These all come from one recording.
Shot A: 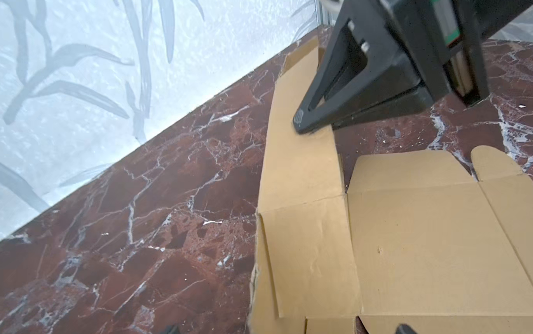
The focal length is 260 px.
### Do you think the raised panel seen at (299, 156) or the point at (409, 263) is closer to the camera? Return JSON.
{"result": "raised panel seen at (299, 156)"}

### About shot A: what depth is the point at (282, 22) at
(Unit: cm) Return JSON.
{"result_cm": 73.4}

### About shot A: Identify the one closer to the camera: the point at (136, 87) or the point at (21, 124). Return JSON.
{"result": "point at (21, 124)"}

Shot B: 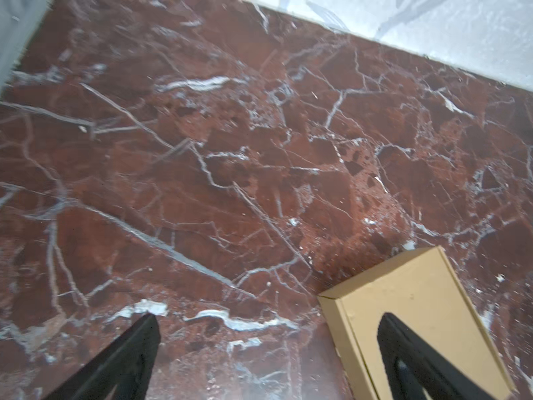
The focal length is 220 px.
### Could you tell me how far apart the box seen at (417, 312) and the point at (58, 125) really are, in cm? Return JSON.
{"result_cm": 45.6}

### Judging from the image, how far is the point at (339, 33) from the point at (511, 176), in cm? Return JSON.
{"result_cm": 40.0}

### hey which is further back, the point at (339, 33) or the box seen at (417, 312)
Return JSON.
{"result": "point at (339, 33)"}

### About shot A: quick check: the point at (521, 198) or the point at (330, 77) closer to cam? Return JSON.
{"result": "point at (330, 77)"}

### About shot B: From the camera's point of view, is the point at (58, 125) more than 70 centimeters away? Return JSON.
{"result": false}

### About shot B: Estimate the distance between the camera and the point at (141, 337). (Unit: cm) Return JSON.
{"result_cm": 8.3}

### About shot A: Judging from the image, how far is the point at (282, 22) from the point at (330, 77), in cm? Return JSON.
{"result_cm": 64.1}

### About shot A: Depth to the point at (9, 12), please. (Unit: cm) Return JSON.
{"result_cm": 42.5}

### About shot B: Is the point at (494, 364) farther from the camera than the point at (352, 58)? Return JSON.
{"result": false}

